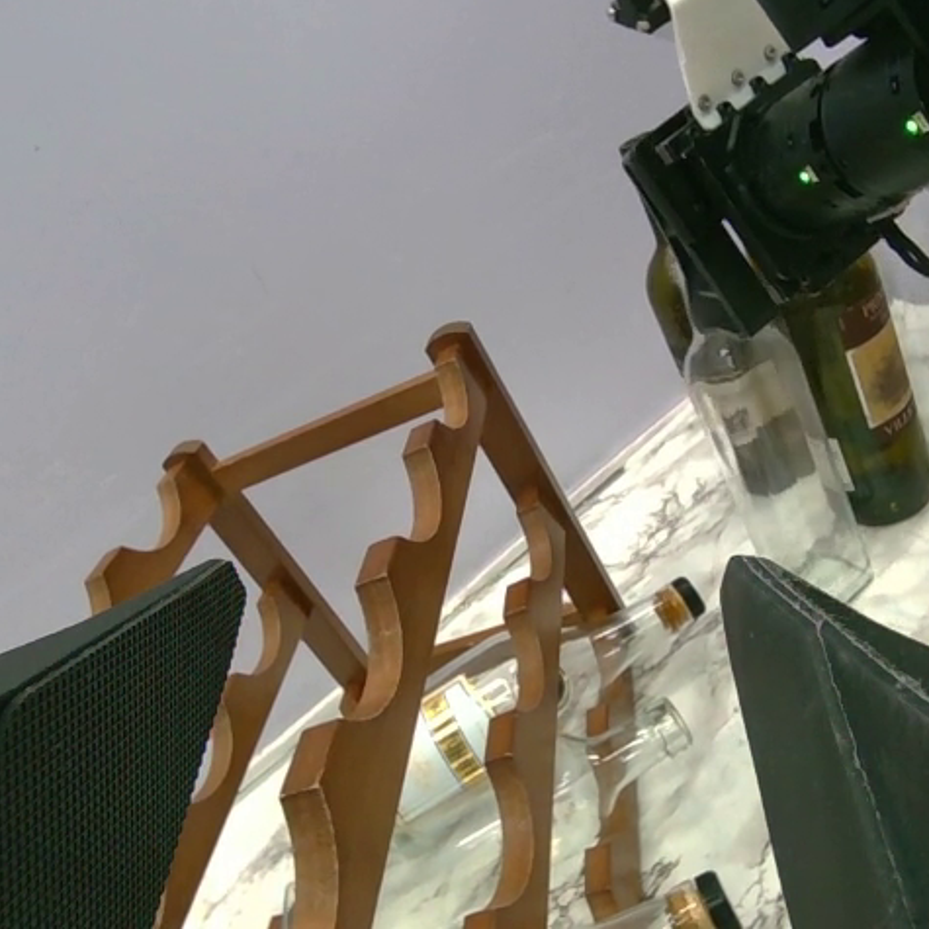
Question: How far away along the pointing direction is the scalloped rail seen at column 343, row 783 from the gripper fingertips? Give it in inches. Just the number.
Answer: 0.4

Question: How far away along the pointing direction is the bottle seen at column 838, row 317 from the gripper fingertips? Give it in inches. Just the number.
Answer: 12.6

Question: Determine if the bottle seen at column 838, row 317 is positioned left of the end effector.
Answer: No

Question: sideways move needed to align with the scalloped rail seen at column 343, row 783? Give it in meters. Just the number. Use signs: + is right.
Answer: -0.047

